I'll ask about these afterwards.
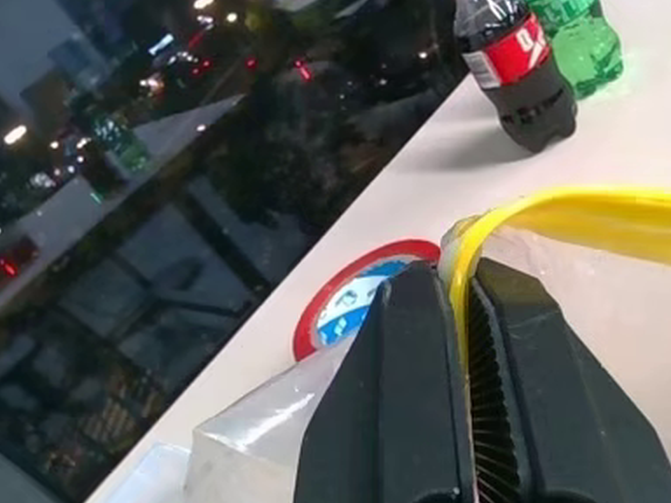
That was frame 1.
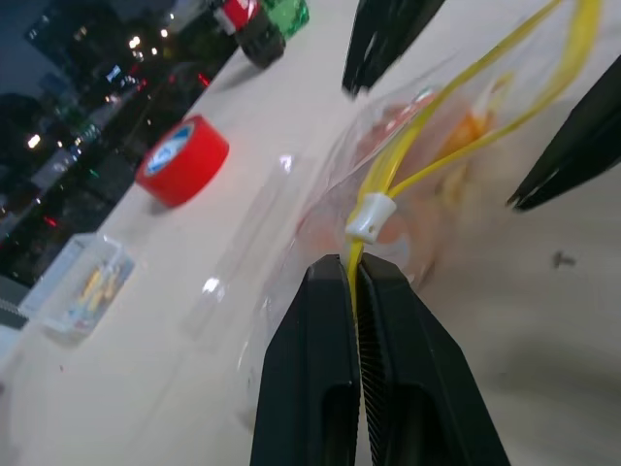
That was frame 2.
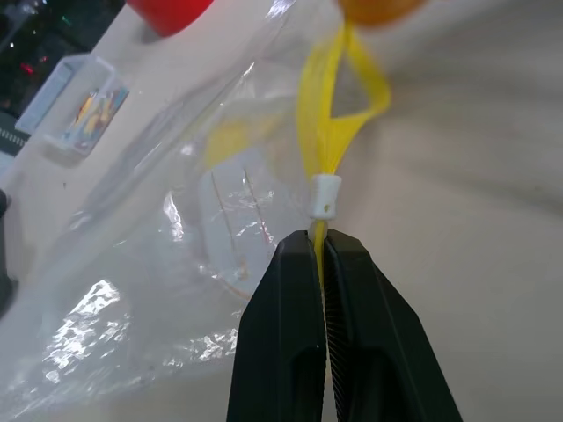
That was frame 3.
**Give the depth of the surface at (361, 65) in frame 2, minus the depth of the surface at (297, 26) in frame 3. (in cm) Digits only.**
-14.9

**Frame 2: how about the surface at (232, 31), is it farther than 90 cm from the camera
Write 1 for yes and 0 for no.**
0

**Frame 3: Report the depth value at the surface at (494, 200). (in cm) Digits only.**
12.3

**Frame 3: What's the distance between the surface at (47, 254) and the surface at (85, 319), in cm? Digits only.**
11.8

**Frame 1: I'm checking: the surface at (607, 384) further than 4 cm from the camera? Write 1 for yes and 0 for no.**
1

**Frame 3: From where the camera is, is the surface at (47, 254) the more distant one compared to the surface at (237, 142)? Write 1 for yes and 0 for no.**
1

